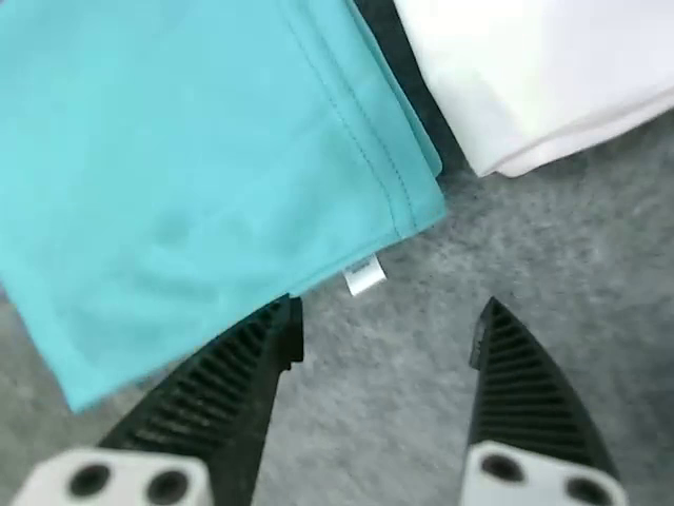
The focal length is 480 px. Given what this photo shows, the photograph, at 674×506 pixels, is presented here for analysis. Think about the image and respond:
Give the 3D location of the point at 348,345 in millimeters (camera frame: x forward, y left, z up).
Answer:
(185, -7, -38)

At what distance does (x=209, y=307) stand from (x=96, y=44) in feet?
0.346

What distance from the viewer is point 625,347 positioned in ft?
0.540

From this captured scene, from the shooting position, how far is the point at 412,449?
188 millimetres

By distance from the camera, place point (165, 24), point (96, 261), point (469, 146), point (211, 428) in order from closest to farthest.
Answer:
point (211, 428), point (469, 146), point (165, 24), point (96, 261)

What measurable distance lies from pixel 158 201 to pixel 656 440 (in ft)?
0.656

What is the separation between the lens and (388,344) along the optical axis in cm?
18.2

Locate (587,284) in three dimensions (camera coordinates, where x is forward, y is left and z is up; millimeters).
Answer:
(163, -87, -13)

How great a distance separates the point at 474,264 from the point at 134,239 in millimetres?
129

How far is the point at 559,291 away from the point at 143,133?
0.160 m

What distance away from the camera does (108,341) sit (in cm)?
19.5

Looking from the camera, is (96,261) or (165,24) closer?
(165,24)

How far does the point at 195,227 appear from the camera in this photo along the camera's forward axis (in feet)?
0.594

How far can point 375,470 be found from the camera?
0.635ft

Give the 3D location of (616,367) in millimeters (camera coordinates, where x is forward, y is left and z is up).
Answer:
(166, -99, -42)

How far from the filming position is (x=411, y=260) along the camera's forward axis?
17.4cm

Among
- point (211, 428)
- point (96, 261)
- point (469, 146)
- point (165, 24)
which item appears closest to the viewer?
point (211, 428)

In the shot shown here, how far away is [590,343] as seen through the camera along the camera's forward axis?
0.167 metres

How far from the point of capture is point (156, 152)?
17.9 cm

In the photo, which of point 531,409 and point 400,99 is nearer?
point 531,409

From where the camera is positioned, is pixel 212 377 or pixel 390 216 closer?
pixel 212 377

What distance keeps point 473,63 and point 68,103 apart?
0.148m

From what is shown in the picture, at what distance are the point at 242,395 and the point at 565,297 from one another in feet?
0.398
